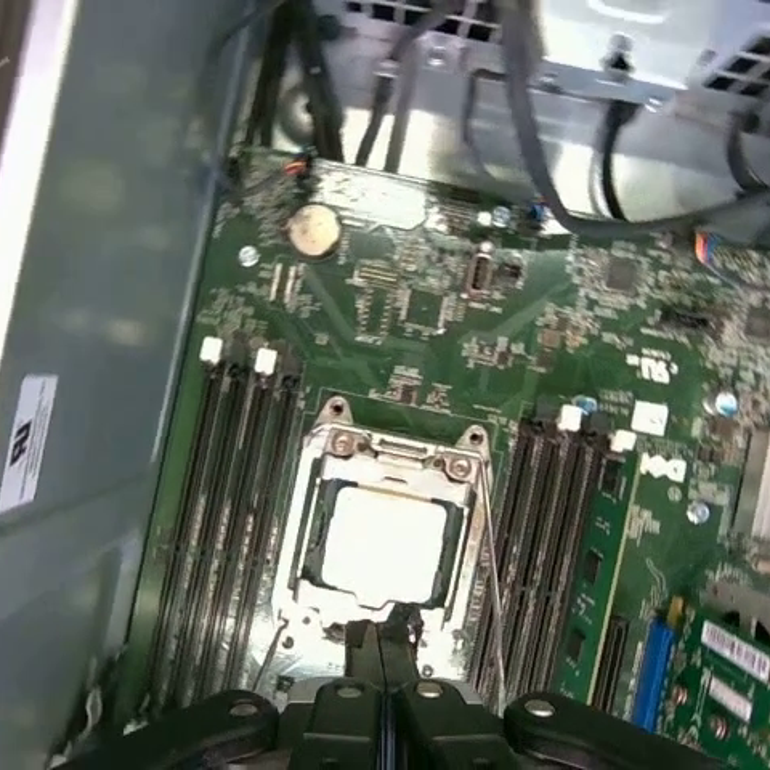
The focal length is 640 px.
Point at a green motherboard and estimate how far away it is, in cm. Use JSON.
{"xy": [432, 305], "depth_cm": 25.3}
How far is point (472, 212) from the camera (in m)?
0.25
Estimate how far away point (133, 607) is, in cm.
25.1
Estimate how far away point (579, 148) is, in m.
0.27
